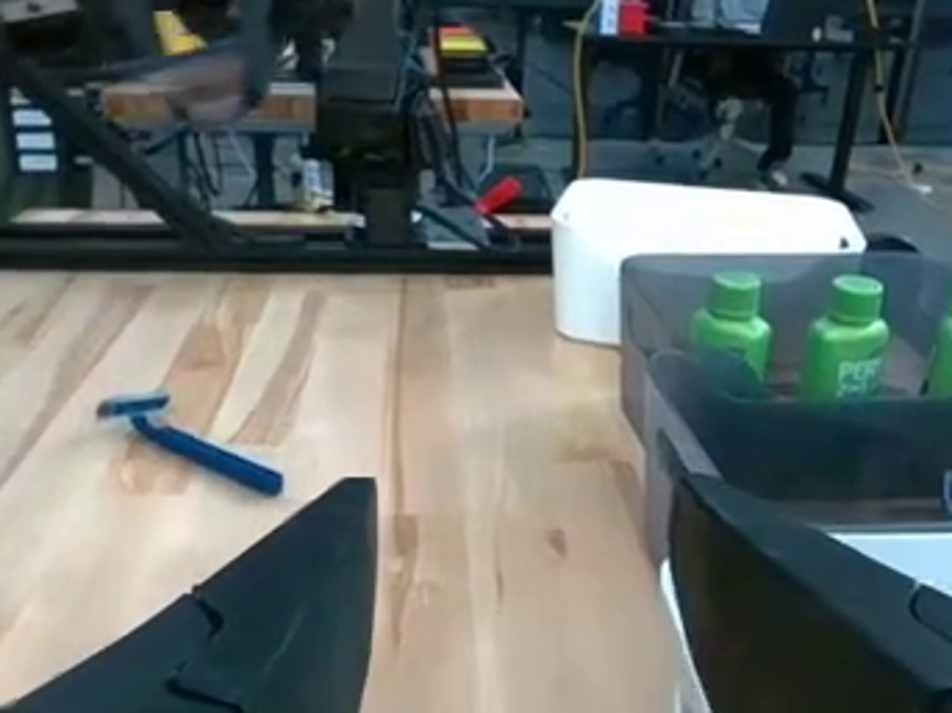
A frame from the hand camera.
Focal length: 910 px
Input: What's the approach distance from the fingertips to the green Pert bottle near (728, 331)? Roughly is fine.
Output: 300 mm
Input: Test item: indicate whether the green Pert bottle near (728, 331) is located left or right of the gripper.
Output: right
